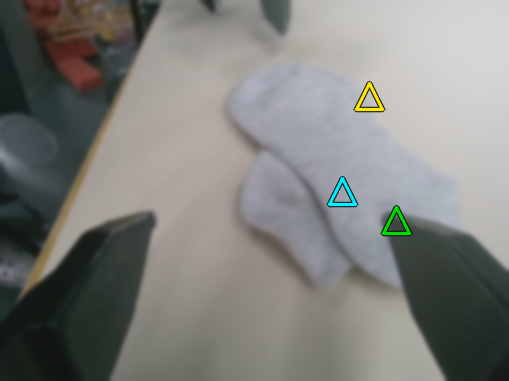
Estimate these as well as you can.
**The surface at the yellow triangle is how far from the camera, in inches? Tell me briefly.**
Somewhere near 8.3 in.

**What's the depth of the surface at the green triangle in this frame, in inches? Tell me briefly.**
3.7 in.

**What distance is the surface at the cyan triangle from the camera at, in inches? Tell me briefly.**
6.1 in, roughly.

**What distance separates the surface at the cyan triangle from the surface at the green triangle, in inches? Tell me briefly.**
I'd say 2.4 in.

